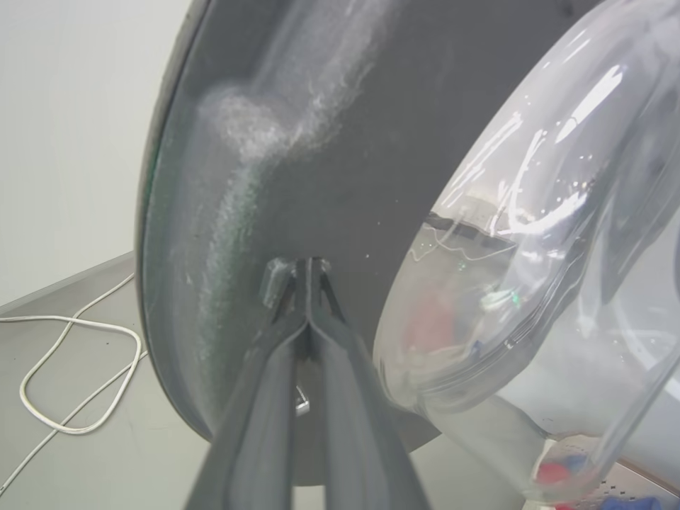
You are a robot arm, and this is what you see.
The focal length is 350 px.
Point column 51, row 489 lies at roughly 486 mm from the camera.
The depth of point column 89, row 237 is 758 mm.
The depth at point column 49, row 326 is 728 mm.
Between point column 1, row 397 and point column 661, row 449, the one more in the foreground is point column 661, row 449.
The actual distance between point column 181, row 454 and point column 49, row 326 is close to 456 mm.
